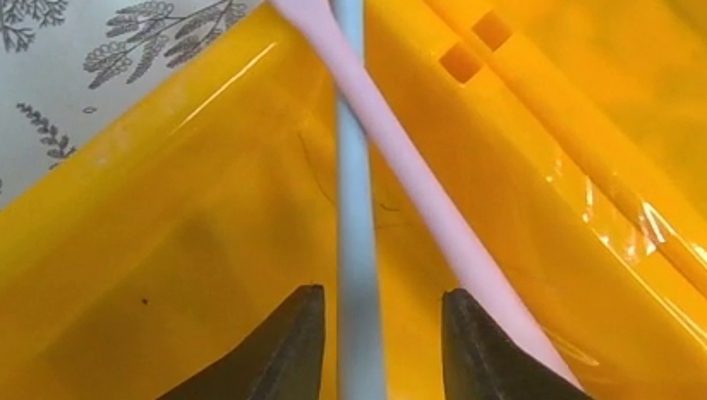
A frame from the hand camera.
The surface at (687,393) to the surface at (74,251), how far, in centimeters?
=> 13.3
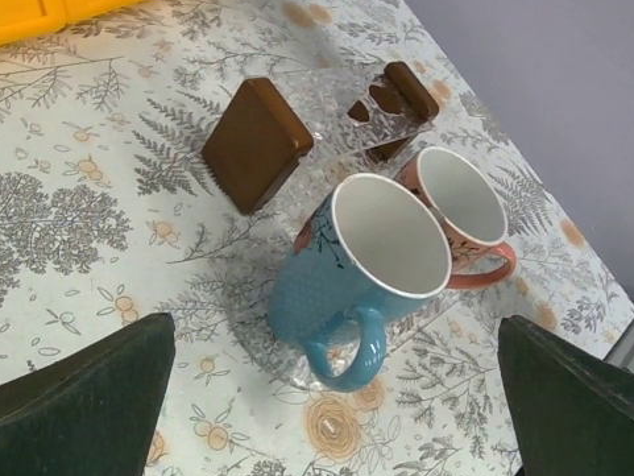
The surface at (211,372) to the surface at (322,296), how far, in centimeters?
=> 8.3
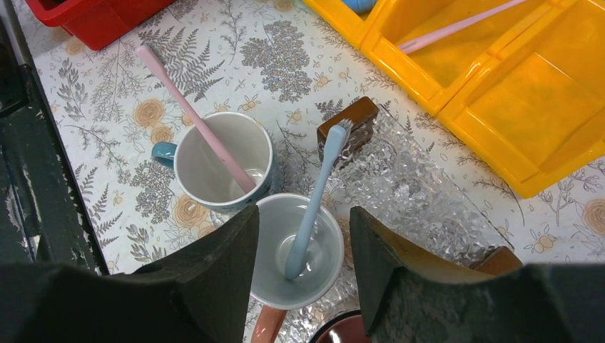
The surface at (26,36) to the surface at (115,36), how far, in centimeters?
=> 15.4
